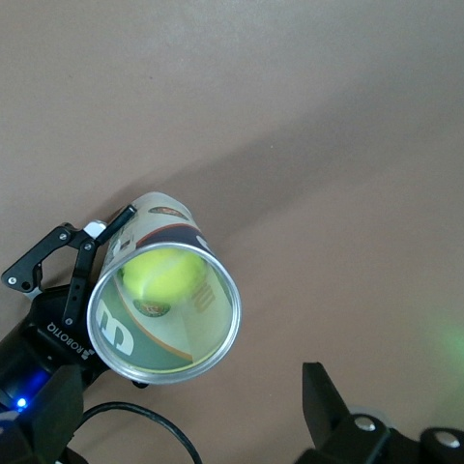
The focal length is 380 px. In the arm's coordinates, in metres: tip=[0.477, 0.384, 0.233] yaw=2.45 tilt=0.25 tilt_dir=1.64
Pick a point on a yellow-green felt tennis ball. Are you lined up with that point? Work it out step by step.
Yellow-green felt tennis ball: at (162, 275)
Spot straight below the gripper: (175, 282)
Offset right in the image: about -0.008 m
Offset up in the image: about 0.006 m
Image right, in the arm's axes = (cos(yaw), sin(yaw)) = (cos(2.45), sin(2.45)) = (-0.770, 0.638)
Image up, in the arm's axes = (-sin(yaw), cos(yaw)) = (-0.638, -0.770)
Move = offset right * image right + offset up * image up = -0.008 * (-0.770, 0.638) + 0.006 * (-0.638, -0.770) = (0.002, -0.010) m
Goal = tip + move = (0.477, 0.384) + (0.002, -0.010) = (0.479, 0.374) m
Length of the move = sqrt(0.002^2 + (-0.010)^2) = 0.010 m
Lined up (within 0.02 m)? 0.010 < 0.02, so yes
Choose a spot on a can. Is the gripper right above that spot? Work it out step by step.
Can: at (160, 333)
Spot straight below the gripper: (175, 282)
Offset right in the image: about -0.012 m
Offset up in the image: about -0.024 m
Image right, in the arm's axes = (cos(yaw), sin(yaw)) = (cos(2.45), sin(2.45)) = (-0.770, 0.638)
Image up, in the arm's axes = (-sin(yaw), cos(yaw)) = (-0.638, -0.770)
Move = offset right * image right + offset up * image up = -0.012 * (-0.770, 0.638) + (-0.024) * (-0.638, -0.770) = (0.025, 0.011) m
Goal = tip + move = (0.477, 0.384) + (0.025, 0.011) = (0.502, 0.395) m
Length of the move = sqrt(0.025^2 + 0.011^2) = 0.027 m
Lined up (within 0.02 m)? 0.027 >= 0.02, so no
